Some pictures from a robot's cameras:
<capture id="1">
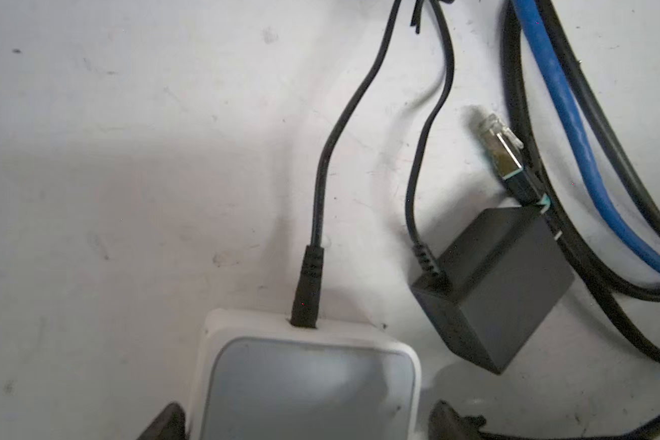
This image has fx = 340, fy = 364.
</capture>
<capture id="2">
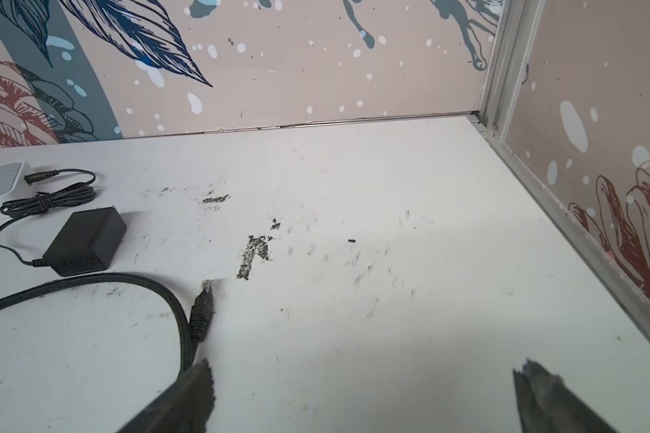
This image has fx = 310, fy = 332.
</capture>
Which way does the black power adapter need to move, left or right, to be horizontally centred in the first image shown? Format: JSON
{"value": "left"}
